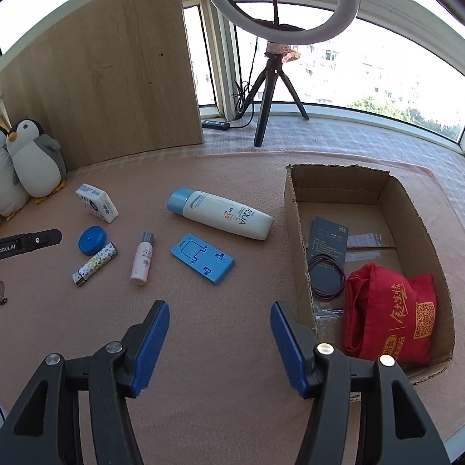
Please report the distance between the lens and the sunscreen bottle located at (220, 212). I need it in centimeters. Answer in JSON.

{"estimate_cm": 27.1}

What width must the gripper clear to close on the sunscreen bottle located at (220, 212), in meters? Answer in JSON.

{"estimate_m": 0.042}

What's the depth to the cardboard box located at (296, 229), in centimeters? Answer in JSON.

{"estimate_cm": 20.8}

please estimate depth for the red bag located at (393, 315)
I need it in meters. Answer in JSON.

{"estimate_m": 0.148}

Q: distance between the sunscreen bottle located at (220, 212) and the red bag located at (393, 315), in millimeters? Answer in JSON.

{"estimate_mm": 226}

